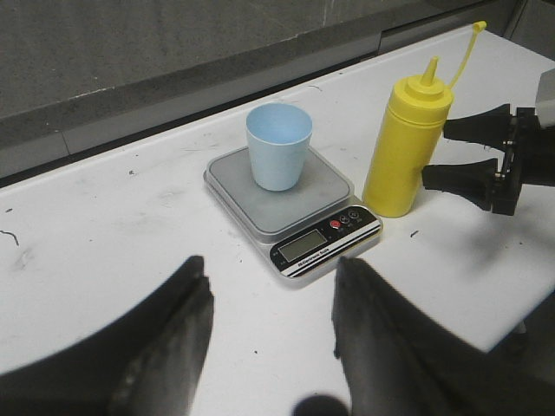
Prompt: From the camera's view, a person staring at the bottle at (x=421, y=100) hears 'look at the cup'. Which way do they turn, left or right? Answer in JSON.
Response: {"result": "left"}

Prompt: Sliding the cup straight sideways in the image until it meets the bottle at (x=421, y=100), which direction would it travel: left or right? Answer in JSON.
Response: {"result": "right"}

